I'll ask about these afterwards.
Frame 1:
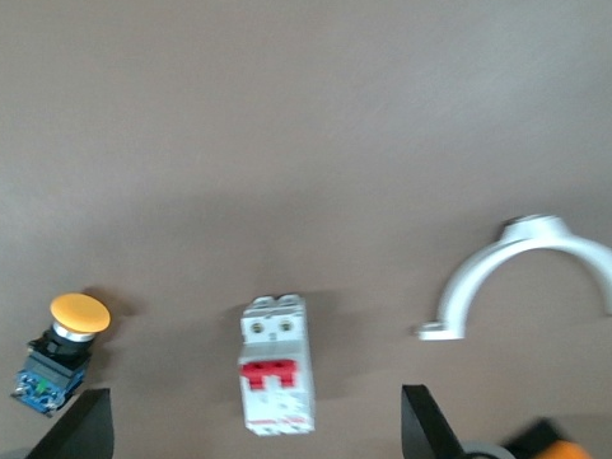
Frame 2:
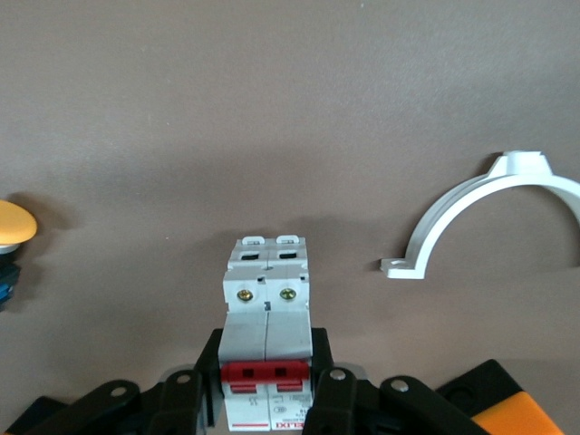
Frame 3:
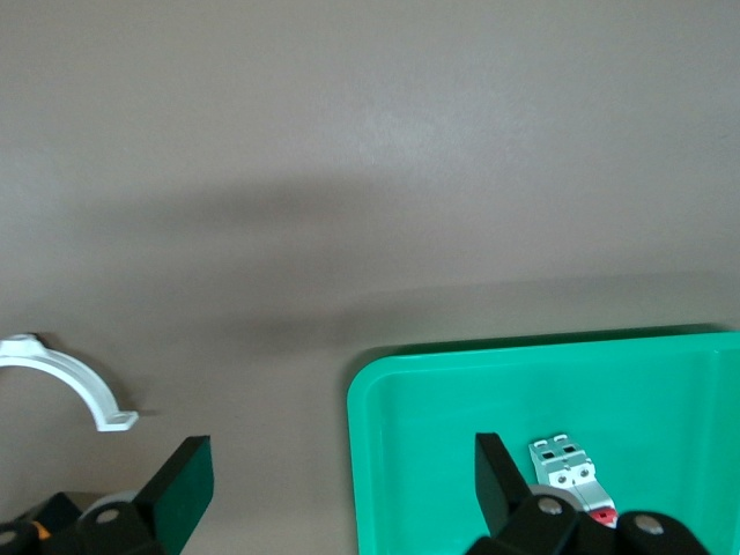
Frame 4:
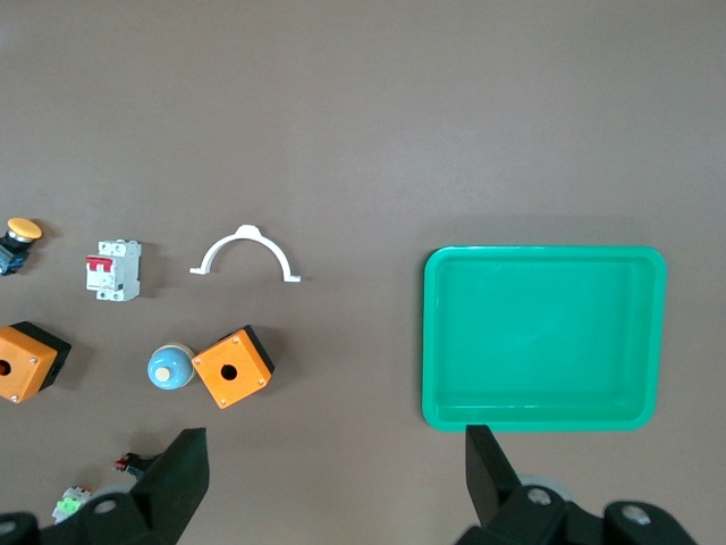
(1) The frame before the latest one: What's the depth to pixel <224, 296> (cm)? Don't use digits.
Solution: thirty-four centimetres
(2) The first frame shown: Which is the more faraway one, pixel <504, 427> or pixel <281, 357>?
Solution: pixel <504, 427>
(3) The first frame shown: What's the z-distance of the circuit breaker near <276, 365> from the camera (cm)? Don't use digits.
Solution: twenty-eight centimetres
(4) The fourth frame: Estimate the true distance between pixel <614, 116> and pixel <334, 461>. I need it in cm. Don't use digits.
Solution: sixty-three centimetres
